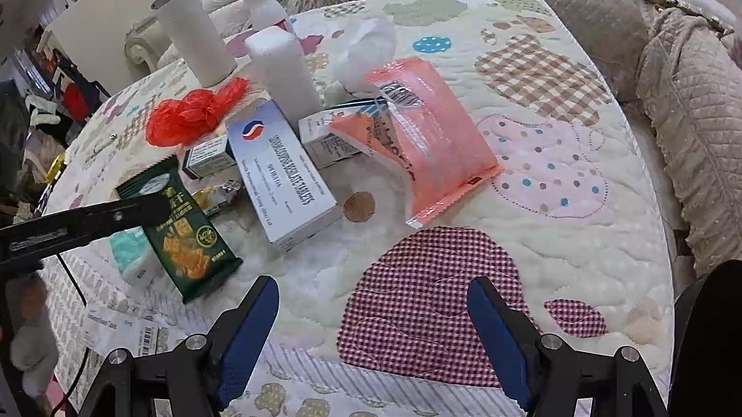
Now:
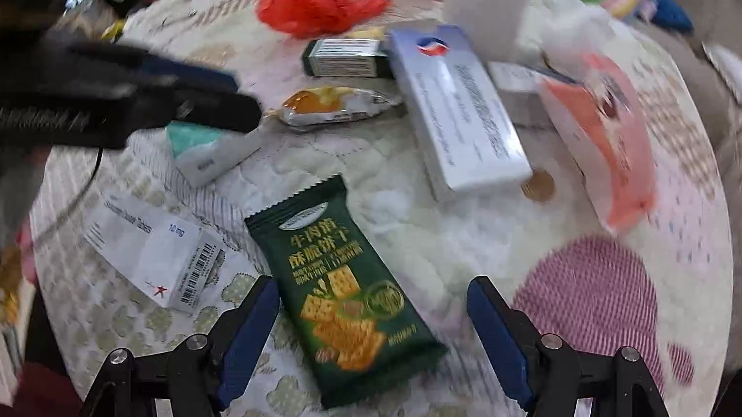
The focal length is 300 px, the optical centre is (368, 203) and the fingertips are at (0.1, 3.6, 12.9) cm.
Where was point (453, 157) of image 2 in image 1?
[271, 218]
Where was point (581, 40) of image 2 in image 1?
[357, 64]
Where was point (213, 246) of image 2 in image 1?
[151, 328]
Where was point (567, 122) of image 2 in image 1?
[360, 145]
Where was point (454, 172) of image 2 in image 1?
[273, 230]
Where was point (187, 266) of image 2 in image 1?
[138, 344]
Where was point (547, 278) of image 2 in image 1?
[373, 283]
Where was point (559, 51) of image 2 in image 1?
[347, 81]
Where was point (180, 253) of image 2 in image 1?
[133, 336]
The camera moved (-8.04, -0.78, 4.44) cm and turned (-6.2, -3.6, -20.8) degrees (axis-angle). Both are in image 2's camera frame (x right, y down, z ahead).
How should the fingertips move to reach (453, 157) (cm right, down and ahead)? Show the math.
Match in image 1: (271, 218)
Lens distortion: small
Corrected for the turn = (271, 218) rotated by (6.2, 3.6, 20.8) degrees = (297, 155)
Parallax in x = 297 - 453 = -156 px
Pixels from centre = 297 - 368 = -71 px
Depth = (focal length × move right - pixels from centre × move ahead) / parallax = (300 × (-8.04) - (-71) × 4.44) / (-156) = (-2412 - (-315.24)) / (-156) = -2096.76 / (-156) = 13.4 cm
Right of the camera ≈ 4.0 cm
Down from the camera ≈ -2.2 cm
From the fingertips = (right, down, depth) - fingertips = (4.0, -2.2, 13.4) - (0.1, 3.6, 12.9) = (3.9, -5.8, 0.5) cm
Is that point where the fingertips would close? no
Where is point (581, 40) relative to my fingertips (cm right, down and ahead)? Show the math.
Match in image 1: (357, 64)
Lens distortion: too large to triangulate
Depth ≈ 12.1 cm
Right of the camera ≈ 12.3 cm
Down from the camera ≈ -9.4 cm
From the fingertips = (right, down, depth) - fingertips = (12.3, -9.4, 12.1) - (0.1, 3.6, 12.9) = (12.2, -13.0, -0.8) cm
Is that point where the fingertips would close? no
